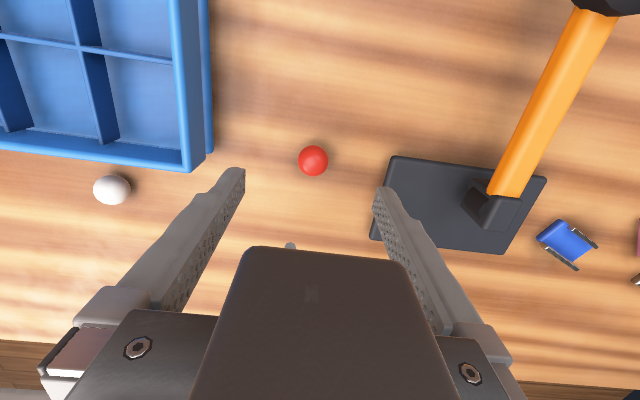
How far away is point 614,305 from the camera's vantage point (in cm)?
29.8

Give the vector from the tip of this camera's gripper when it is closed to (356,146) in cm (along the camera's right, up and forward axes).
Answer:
(3.4, 3.5, 4.2)

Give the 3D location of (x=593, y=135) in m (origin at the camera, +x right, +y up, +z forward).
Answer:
(0.213, 0.050, 0.208)

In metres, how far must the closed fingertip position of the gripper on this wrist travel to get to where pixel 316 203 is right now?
0.07

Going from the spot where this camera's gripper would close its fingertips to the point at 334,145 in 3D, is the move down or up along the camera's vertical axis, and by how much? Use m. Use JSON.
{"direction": "up", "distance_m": 0.036}

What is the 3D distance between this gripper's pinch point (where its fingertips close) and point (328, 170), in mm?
56

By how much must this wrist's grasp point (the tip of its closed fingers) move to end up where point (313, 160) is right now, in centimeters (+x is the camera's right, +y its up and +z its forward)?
(0.1, 2.2, 2.6)

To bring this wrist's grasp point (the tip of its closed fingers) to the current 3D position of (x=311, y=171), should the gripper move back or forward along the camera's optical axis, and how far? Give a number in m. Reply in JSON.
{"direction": "forward", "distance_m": 0.030}

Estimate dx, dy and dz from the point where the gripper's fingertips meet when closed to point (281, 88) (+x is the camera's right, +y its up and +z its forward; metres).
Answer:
(-0.022, 0.072, 0.022)

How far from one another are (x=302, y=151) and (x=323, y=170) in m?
0.02

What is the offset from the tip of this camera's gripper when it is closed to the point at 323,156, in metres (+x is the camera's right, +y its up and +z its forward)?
(0.008, 0.025, 0.028)

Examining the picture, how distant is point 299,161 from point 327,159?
0.069 feet

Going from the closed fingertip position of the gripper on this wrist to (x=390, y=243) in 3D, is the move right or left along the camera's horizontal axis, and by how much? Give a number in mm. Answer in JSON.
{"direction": "right", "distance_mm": 40}

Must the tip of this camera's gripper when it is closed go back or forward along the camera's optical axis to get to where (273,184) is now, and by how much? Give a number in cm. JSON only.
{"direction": "forward", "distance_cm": 5.7}

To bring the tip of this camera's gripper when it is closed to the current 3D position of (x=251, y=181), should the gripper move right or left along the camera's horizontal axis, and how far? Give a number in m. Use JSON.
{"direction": "left", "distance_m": 0.052}

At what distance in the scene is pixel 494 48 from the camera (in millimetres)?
180

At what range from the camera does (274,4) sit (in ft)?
0.55

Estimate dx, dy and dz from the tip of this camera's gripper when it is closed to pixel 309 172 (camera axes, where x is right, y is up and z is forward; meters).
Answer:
(-0.002, 0.014, 0.030)

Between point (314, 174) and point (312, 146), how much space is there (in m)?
0.02

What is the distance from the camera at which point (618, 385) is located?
14.70 inches
